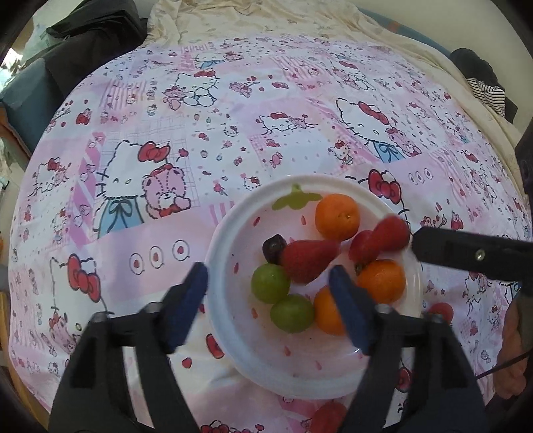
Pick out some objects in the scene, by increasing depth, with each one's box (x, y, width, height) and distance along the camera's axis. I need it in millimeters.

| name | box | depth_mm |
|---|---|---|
| red strawberry | [280, 240, 60, 44] | 123 |
| orange fruit | [313, 285, 32, 50] | 126 |
| white plate | [206, 175, 216, 224] | 131 |
| green lime | [270, 294, 44, 39] | 132 |
| orange fruit | [356, 259, 50, 45] | 139 |
| green lime | [251, 263, 39, 41] | 140 |
| red strawberry | [370, 215, 40, 37] | 141 |
| dark purple fruit | [262, 234, 25, 30] | 161 |
| orange fruit | [315, 194, 45, 47] | 166 |
| red strawberry | [348, 230, 32, 41] | 167 |

